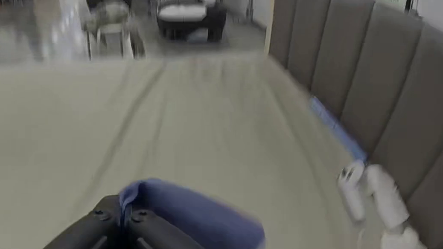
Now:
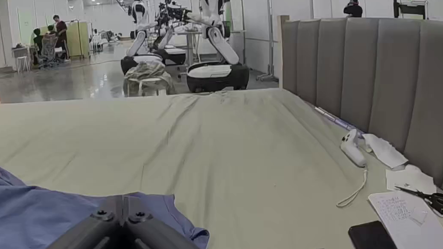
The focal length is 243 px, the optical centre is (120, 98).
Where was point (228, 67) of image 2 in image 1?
[203, 9]
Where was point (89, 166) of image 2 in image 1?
[10, 202]
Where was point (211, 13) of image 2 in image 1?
out of view
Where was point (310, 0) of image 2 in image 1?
out of view
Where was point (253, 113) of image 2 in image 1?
[232, 99]
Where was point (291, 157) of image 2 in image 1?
[275, 197]
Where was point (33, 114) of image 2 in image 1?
out of view
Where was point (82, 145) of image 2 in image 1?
[8, 157]
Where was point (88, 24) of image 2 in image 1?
out of view
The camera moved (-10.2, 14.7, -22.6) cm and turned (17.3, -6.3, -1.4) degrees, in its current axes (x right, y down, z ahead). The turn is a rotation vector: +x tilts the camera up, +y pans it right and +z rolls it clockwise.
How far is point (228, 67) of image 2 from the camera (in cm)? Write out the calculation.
Match in image 1: (203, 9)
Lens distortion: too large to triangulate
Depth ≈ 250.9 cm
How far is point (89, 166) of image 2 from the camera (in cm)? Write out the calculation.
Match in image 1: (10, 202)
Lens distortion: too large to triangulate
Depth ≈ 58.6 cm
